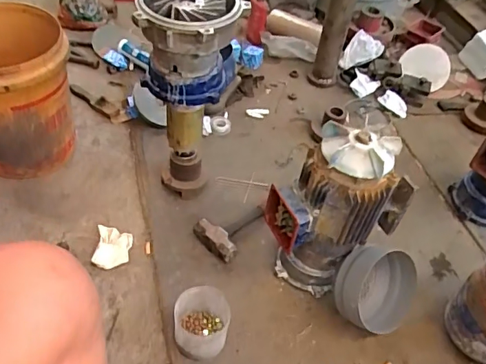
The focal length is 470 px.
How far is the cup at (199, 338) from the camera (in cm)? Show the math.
Edge pixels: (202, 285), (202, 360)
Physical size ≈ 14.8 cm
Size in the image = 360 − 285 = 75 px
Depth = focal length × physical size / size in the image = 470 × 14.8 / 75 = 92.7 cm
